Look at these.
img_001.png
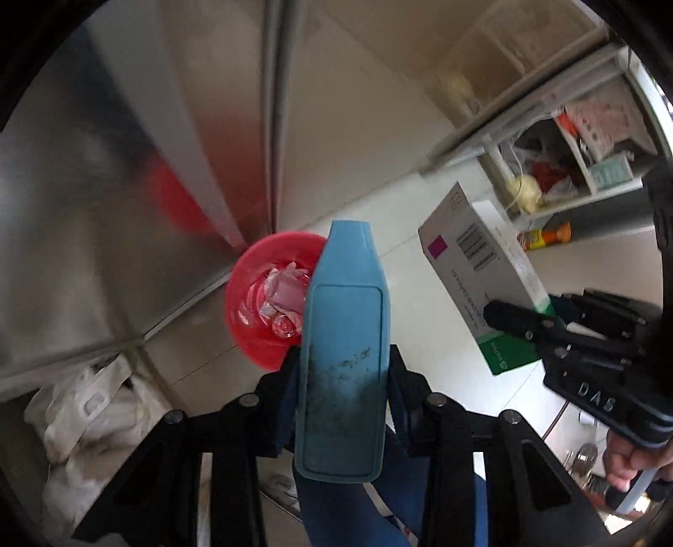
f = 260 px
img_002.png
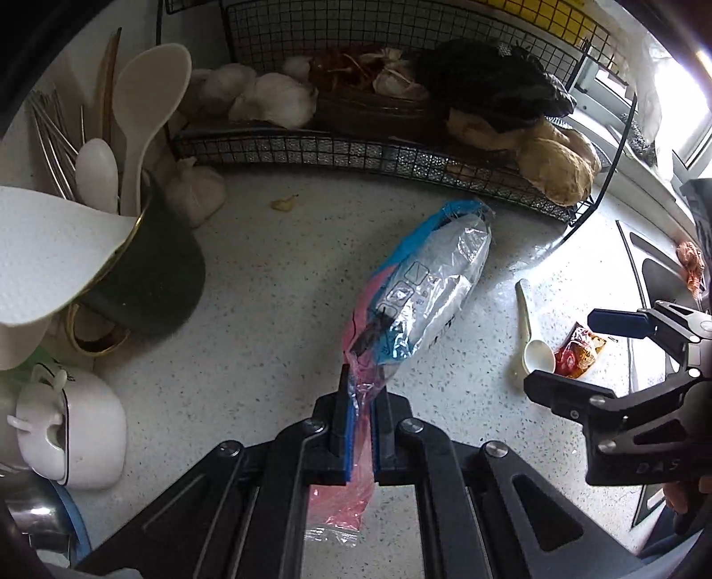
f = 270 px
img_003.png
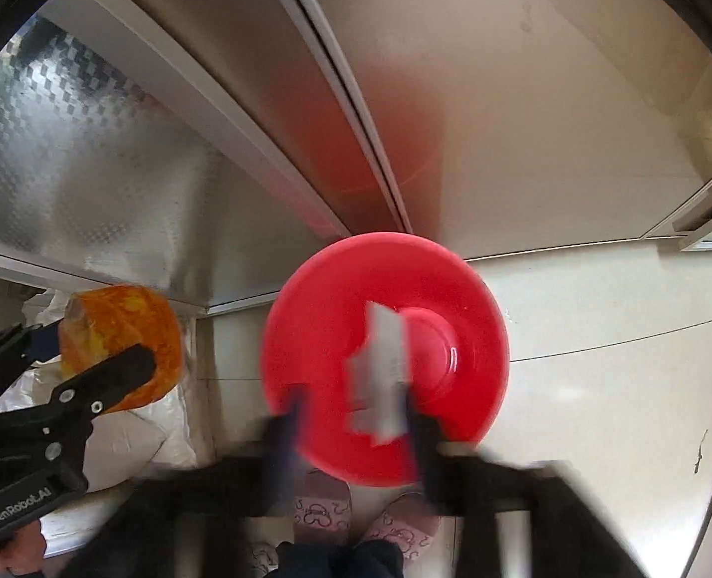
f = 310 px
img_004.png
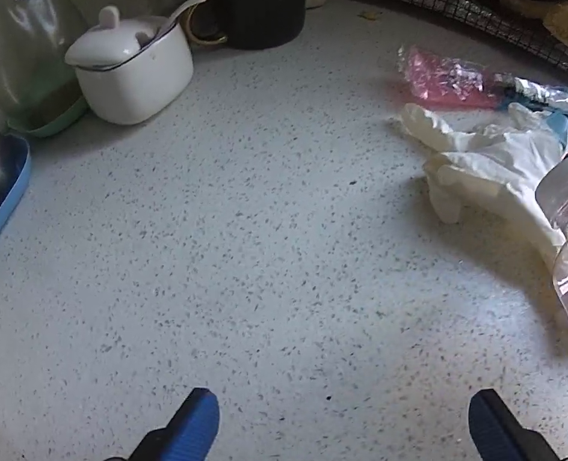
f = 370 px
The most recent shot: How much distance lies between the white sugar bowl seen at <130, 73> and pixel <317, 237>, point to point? 18.7 centimeters
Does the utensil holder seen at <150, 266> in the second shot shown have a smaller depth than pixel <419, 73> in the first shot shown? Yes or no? Yes
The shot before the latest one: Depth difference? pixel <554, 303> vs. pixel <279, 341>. 13.8 centimeters
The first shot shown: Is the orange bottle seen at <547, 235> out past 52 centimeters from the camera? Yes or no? Yes
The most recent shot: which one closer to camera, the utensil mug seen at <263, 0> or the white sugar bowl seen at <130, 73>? The white sugar bowl
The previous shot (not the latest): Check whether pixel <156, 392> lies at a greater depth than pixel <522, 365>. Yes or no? No
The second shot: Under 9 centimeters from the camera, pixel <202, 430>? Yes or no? No
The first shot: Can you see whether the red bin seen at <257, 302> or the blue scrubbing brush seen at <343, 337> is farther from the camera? The red bin
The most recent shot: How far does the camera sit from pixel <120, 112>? 26.8 centimeters
